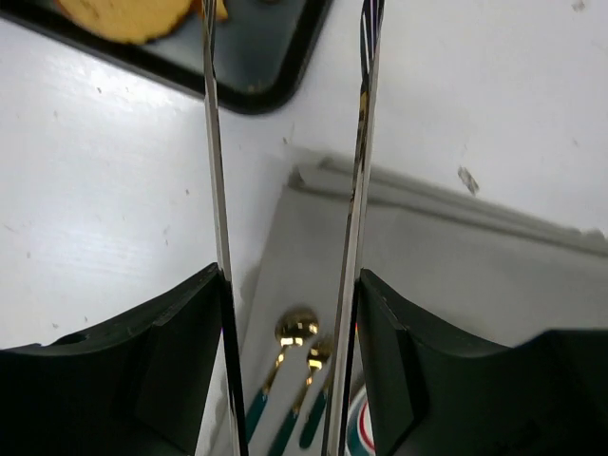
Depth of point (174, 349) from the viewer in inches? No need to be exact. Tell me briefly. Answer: The estimated depth of point (174, 349) from the camera is 4 in.
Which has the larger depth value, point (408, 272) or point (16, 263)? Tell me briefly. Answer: Between point (16, 263) and point (408, 272), the one that lies farther from the camera is point (408, 272).
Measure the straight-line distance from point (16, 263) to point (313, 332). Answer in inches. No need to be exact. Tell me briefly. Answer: distance from point (16, 263) to point (313, 332) is roughly 10 in
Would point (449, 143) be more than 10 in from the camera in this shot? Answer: Yes
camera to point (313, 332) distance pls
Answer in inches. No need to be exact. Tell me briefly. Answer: The camera is separated from point (313, 332) by 14 in.
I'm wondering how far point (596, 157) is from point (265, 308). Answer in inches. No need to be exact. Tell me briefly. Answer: As the crow flies, point (265, 308) to point (596, 157) is 14 in.
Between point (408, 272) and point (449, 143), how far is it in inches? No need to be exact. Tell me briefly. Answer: The straight-line distance between point (449, 143) and point (408, 272) is 5 in.
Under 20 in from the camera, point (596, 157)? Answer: Yes
